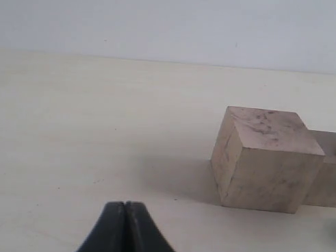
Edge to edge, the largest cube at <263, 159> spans 0.113 meters.
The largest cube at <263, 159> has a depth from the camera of 0.316 meters.
